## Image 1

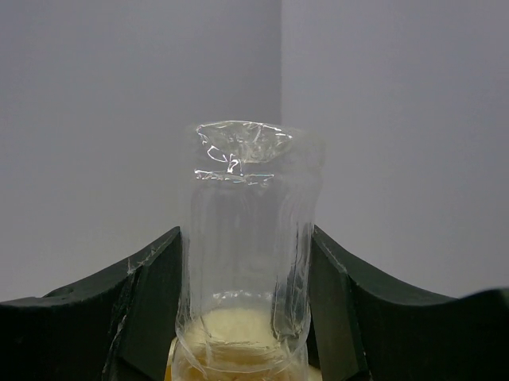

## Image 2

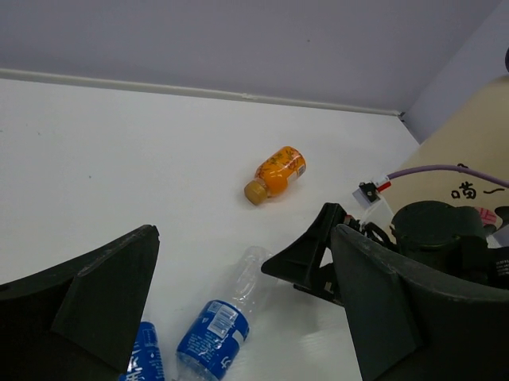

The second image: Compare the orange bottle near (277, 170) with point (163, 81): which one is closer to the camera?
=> the orange bottle near (277, 170)
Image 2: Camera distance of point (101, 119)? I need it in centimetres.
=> 54.3 centimeters
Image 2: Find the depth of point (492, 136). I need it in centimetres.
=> 43.3 centimeters
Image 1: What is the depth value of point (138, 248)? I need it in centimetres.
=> 55.8 centimeters
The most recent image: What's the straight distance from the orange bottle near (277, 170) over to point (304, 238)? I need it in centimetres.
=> 19.4 centimeters
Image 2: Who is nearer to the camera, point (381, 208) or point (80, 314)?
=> point (80, 314)
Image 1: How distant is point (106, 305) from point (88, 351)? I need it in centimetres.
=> 1.0 centimeters
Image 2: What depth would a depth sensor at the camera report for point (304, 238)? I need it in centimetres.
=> 35.7 centimeters
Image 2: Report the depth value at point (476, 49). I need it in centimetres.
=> 78.2 centimeters
